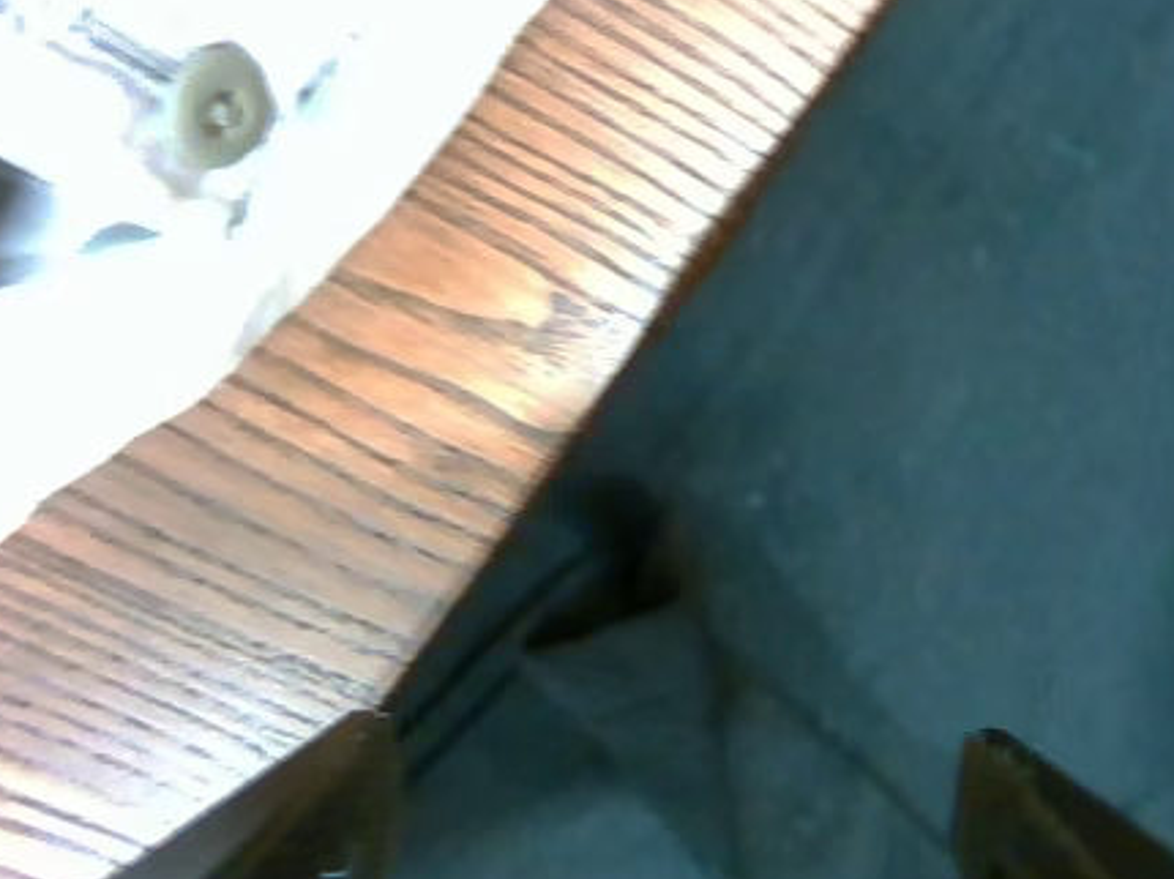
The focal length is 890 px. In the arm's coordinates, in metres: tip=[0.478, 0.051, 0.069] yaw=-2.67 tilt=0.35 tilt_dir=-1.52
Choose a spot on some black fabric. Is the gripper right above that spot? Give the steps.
Black fabric: pixel (1082, 410)
Where the gripper would land: (619, 573)
Error right in the picture ~ 0.092 m
Error up in the picture ~ 0.031 m
Picture right, in the arm's axes = (cos(yaw), sin(yaw)) = (cos(-2.67), sin(-2.67)) = (-0.891, -0.454)
Picture up, in the arm's axes = (-sin(yaw), cos(yaw)) = (0.454, -0.891)
Move = error right * picture right + error up * picture up = 0.092 * (-0.891, -0.454) + 0.031 * (0.454, -0.891) = (-0.068, -0.069) m
Goal = tip + move = (0.478, 0.051) + (-0.068, -0.069) = (0.410, -0.018) m
Distance to move = sqrt((-0.068)**2 + (-0.069)**2) = 0.097 m
Lined up (within 0.02 m)? 0.097 >= 0.02, so no
